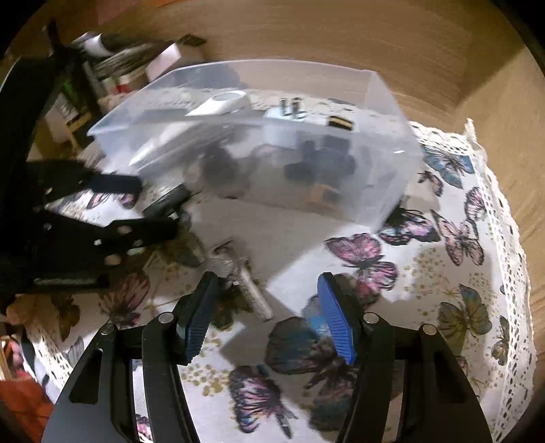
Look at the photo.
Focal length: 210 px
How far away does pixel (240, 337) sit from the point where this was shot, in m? 0.107 m
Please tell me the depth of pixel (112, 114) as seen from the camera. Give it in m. 0.144 m
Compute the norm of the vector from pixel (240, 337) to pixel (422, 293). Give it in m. 0.122 m
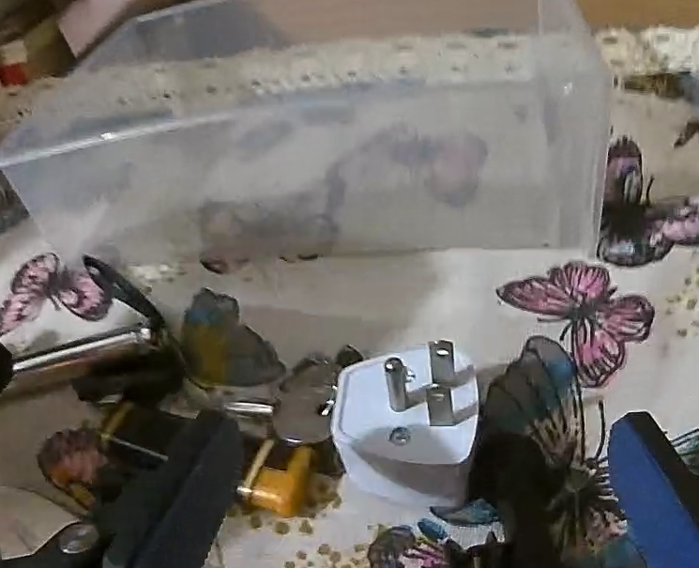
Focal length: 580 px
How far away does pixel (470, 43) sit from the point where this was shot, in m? 0.327 m
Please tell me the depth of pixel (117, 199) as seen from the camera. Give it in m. 0.229 m
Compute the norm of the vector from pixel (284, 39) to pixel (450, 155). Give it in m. 0.198 m
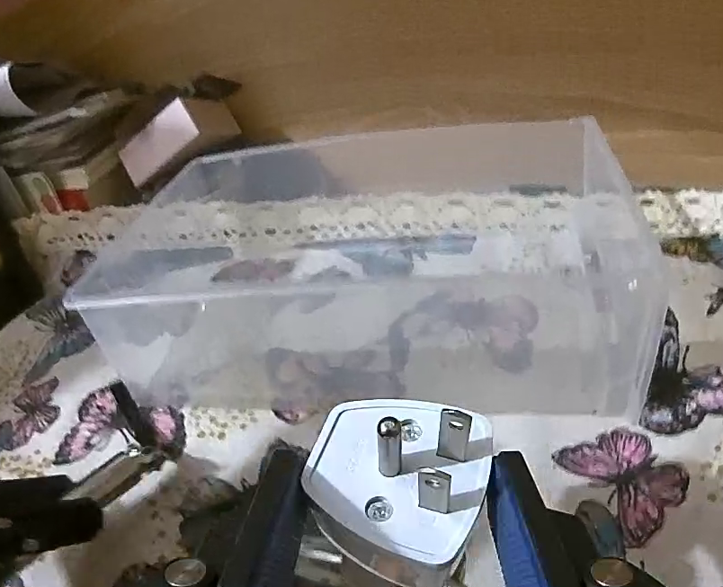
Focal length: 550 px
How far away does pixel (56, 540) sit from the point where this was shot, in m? 0.164 m
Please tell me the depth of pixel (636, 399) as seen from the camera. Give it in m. 0.204 m
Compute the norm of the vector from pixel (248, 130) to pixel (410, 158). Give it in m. 0.174 m
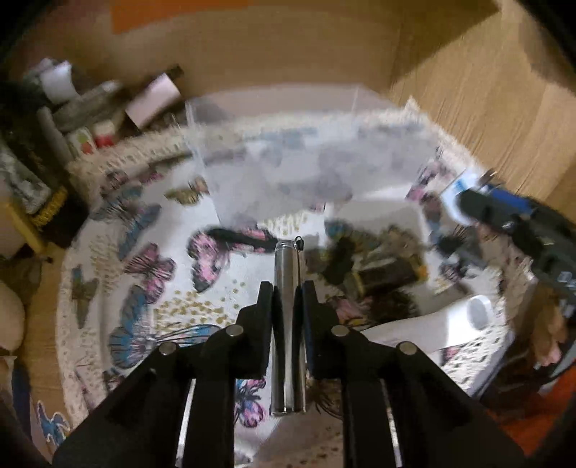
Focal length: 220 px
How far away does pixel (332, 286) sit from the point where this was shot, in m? 0.167 m
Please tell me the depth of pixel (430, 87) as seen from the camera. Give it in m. 0.285 m
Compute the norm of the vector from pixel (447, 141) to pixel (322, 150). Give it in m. 0.293 m
